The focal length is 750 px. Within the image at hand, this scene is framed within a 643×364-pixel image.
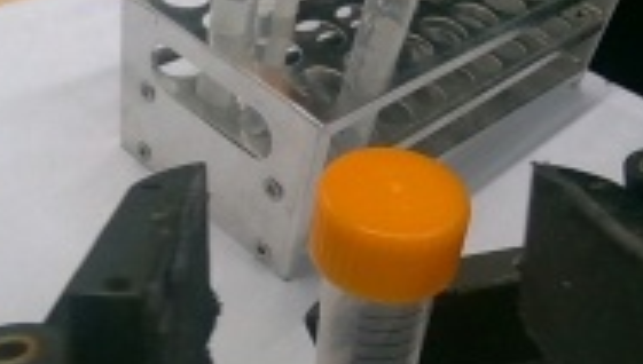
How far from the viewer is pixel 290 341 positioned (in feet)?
0.846

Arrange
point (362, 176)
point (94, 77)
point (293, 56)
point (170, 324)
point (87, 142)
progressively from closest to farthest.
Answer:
point (170, 324)
point (362, 176)
point (293, 56)
point (87, 142)
point (94, 77)

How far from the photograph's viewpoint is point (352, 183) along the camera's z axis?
10.6 centimetres

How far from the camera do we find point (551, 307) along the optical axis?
0.322ft

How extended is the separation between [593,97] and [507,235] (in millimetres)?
146

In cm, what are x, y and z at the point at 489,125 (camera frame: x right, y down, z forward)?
(7.9, -2.6, 35.6)

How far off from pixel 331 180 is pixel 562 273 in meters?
0.033

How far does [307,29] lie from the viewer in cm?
27.7

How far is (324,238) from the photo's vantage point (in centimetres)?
10.3

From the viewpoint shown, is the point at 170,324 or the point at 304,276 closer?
the point at 170,324

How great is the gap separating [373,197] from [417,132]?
195 mm

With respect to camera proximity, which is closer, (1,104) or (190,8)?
(190,8)

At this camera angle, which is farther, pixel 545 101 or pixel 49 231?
pixel 545 101

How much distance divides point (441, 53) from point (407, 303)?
191 millimetres

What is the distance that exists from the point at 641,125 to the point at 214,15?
0.261 m

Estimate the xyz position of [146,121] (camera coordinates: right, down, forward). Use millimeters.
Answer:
(-71, -24, 301)

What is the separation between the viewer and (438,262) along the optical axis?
10.1cm

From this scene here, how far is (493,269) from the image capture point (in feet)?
0.436

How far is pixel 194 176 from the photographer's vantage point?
0.101 meters

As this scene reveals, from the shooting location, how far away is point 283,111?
24.2cm

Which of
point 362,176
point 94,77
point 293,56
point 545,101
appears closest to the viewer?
point 362,176

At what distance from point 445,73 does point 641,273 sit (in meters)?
0.215

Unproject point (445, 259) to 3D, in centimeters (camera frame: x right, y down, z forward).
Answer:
(1.7, 1.1, 10.1)
